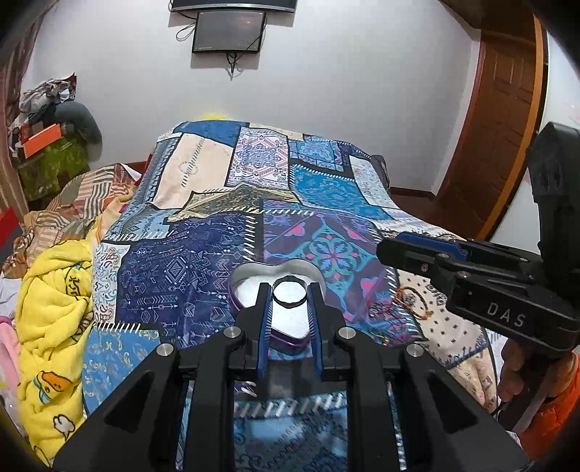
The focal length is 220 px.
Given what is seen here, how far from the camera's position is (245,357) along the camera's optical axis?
0.069 meters

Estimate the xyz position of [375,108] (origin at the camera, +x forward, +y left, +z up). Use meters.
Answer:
(1.371, -0.621, 0.927)

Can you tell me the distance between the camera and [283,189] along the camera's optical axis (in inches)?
22.02

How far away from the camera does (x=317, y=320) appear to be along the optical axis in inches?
3.52

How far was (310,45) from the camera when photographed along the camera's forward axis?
3.344 ft

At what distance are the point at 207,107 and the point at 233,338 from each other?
1460 millimetres

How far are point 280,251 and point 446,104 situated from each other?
2143 mm

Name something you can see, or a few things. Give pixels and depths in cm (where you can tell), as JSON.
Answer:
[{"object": "yellow blanket", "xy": [50, 320]}, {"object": "purple heart-shaped tin", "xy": [290, 340], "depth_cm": 17.6}, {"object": "braided bracelet", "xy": [413, 303]}, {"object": "bed", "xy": [202, 253], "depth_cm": 26.0}]

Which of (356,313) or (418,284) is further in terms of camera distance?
(418,284)

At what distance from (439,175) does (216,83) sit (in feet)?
7.087

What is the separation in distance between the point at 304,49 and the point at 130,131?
1.252m

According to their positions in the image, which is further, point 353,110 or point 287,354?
point 353,110

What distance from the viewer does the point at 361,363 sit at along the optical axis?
0.061 metres

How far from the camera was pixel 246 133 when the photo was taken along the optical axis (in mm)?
693

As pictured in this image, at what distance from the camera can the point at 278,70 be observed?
1106 millimetres

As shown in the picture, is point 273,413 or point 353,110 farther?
point 353,110

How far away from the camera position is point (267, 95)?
1202 mm

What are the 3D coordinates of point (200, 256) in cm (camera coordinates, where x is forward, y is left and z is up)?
(25.6, 11.1, -2.7)
